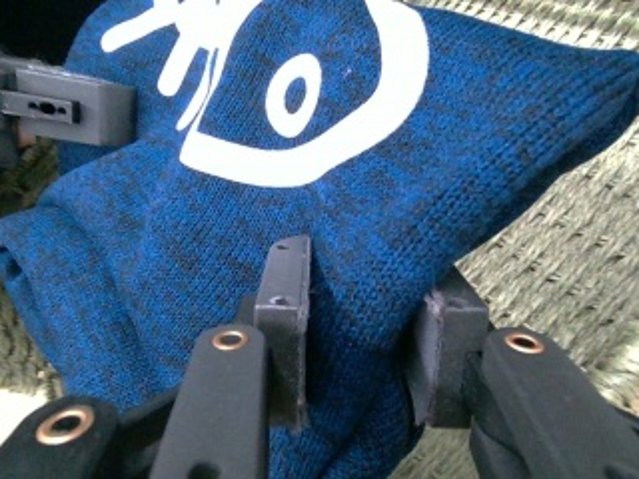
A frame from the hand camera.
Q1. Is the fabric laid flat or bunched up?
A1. The fabric is bunched up and creased.

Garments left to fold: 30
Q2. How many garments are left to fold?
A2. 30 garments.

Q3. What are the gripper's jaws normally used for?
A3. Grasping and holding things.

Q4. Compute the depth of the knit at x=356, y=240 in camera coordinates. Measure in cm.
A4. In this image, the depth of the knit at x=356, y=240 is roughly 8.6 cm.

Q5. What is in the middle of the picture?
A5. It is a piece of blue knitted fabric with a white design on it.

